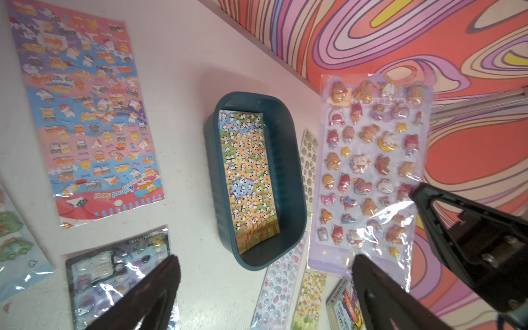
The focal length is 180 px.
At what distance from the camera does the panda sheet @ x=248, y=176 appear?
(A) 339 mm
(B) 571 mm
(C) 120 mm
(D) 201 mm

A

Compute the lateral displacement of the panda sheet @ x=248, y=176 from the center of the fingertips.
(A) right: 30 mm
(B) left: 30 mm

B

